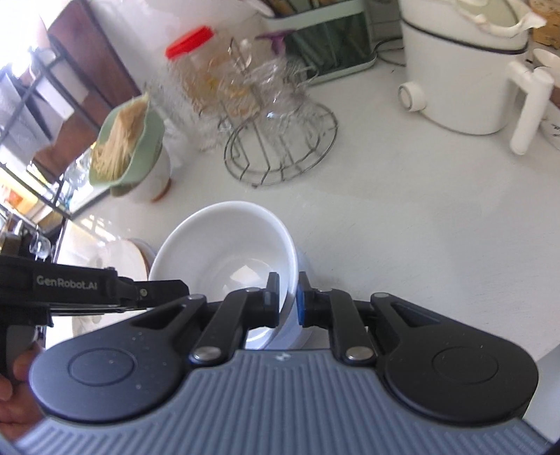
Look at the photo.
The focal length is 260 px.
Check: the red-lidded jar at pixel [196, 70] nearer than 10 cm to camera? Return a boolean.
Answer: False
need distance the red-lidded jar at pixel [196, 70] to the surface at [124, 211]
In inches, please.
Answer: 11.1 in.
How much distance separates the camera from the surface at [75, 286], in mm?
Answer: 101 mm.
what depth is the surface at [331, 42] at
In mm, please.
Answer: 349 mm.
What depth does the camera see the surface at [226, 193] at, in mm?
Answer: 347 mm.
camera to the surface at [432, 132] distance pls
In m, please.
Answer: 0.286 m.
